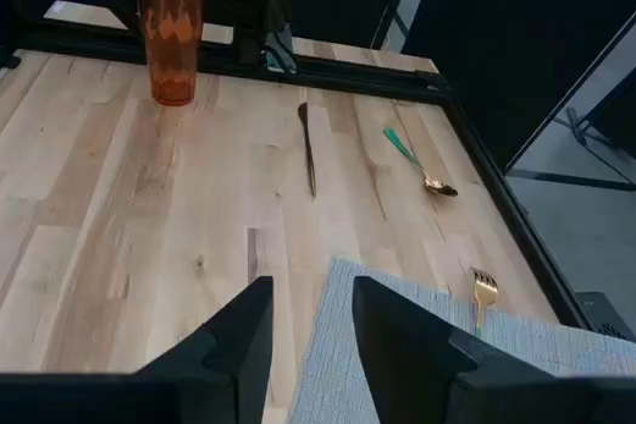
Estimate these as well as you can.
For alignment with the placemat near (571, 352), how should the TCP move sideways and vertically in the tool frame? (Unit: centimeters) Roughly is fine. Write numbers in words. Right thirty centimetres; down twenty-one centimetres
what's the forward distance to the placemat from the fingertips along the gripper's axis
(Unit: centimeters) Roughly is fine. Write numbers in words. Twenty-four centimetres
